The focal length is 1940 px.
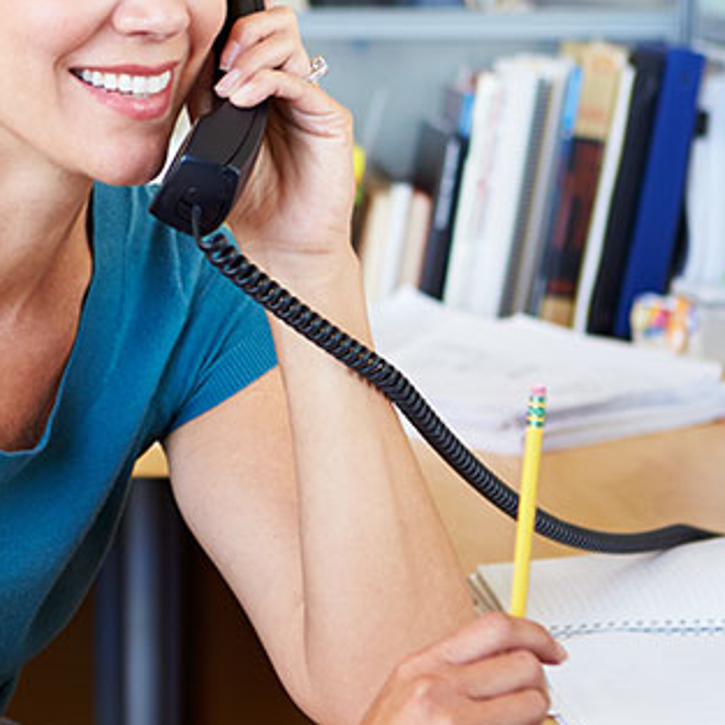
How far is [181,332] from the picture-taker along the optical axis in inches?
49.5

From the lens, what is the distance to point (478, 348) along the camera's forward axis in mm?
1886

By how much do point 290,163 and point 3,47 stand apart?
24cm

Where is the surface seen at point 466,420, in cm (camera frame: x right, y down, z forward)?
(9, 5, 163)

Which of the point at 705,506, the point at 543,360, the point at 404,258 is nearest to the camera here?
the point at 705,506

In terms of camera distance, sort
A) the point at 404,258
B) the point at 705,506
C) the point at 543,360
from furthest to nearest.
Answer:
1. the point at 404,258
2. the point at 543,360
3. the point at 705,506

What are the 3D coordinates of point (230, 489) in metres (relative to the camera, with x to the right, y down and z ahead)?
(-0.09, 0.08, 1.25)

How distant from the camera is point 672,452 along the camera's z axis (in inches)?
65.1

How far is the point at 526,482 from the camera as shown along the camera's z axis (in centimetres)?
107

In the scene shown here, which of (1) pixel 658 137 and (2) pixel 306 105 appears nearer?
(2) pixel 306 105

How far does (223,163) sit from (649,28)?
1288 mm

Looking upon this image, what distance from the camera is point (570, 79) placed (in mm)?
2146

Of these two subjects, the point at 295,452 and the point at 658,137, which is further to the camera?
the point at 658,137

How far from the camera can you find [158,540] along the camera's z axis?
1883 mm

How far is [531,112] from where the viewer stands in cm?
212

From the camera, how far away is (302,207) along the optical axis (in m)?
1.25

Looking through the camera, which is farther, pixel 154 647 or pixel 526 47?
pixel 526 47

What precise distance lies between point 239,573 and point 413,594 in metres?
0.15

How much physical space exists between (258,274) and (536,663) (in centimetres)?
36

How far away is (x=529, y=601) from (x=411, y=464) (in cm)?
11

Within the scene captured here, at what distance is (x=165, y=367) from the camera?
49.2 inches

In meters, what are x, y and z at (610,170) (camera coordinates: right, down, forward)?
(0.26, -0.20, 2.07)

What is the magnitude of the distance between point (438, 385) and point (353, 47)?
0.86m
